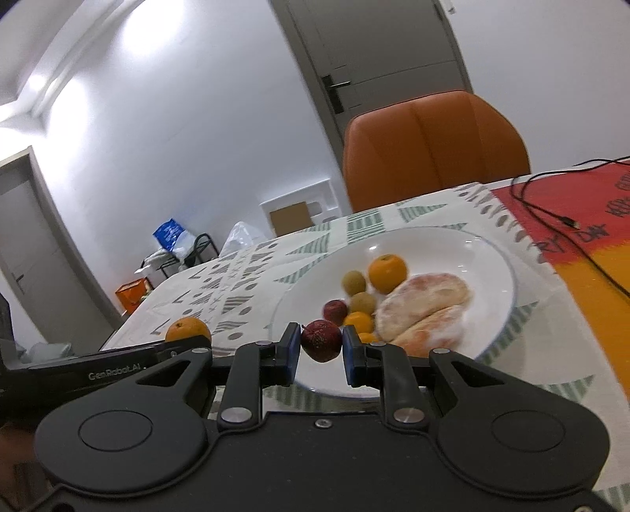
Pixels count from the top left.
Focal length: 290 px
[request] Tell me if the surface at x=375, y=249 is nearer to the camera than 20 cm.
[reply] No.
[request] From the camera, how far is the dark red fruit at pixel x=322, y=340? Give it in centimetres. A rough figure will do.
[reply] 12 cm.
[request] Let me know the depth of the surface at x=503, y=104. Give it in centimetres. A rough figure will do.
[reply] 103 cm.
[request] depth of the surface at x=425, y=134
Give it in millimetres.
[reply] 662 mm.
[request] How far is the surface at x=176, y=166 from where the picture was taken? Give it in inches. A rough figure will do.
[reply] 67 in.
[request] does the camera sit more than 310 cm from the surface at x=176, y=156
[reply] No.
